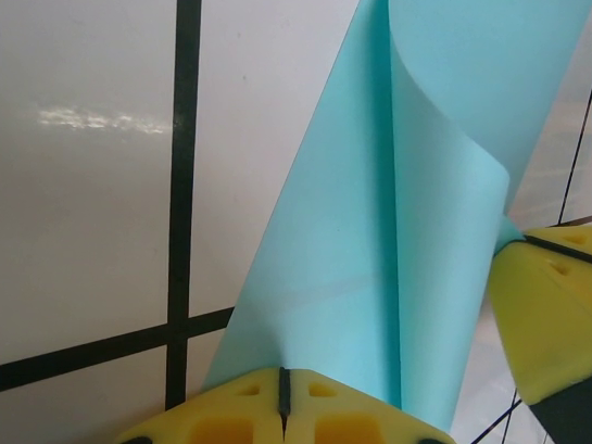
How far apart are the spot at pixel (65, 324) and the spot at pixel (412, 360) in real space, point to point? Reply in plain English.
As the crow flies, the spot at pixel (65, 324) to the spot at pixel (412, 360) is 8.6 centimeters.
ok so the spot at pixel (65, 324) and the spot at pixel (412, 360), which one is further away from the camera in this shot
Reply in plain English.
Comparing how far the spot at pixel (65, 324) and the spot at pixel (412, 360) are from the camera, the farther is the spot at pixel (412, 360).
Which is the more faraway one, the spot at pixel (267, 89) or the spot at pixel (587, 93)? Reply in plain English.
Out of the spot at pixel (267, 89) and the spot at pixel (587, 93), the one further from the camera is the spot at pixel (587, 93).
